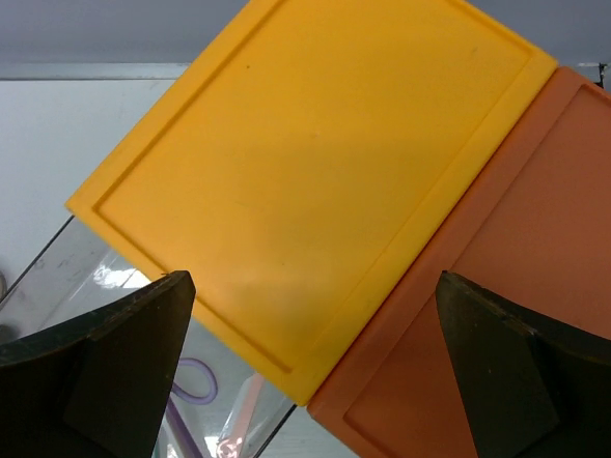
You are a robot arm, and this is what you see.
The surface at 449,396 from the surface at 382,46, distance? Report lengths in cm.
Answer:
Approximately 18.7 centimeters.
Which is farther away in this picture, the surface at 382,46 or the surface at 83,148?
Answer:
The surface at 83,148 is further.
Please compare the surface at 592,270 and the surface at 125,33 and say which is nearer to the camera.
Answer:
The surface at 592,270 is closest.
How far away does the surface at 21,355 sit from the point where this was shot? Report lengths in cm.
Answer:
Estimated at 7.3 centimeters.
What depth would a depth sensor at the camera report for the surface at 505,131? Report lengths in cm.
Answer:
It's roughly 21.3 centimeters from the lens.
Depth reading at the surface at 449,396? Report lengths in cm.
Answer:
Close to 19.4 centimeters.
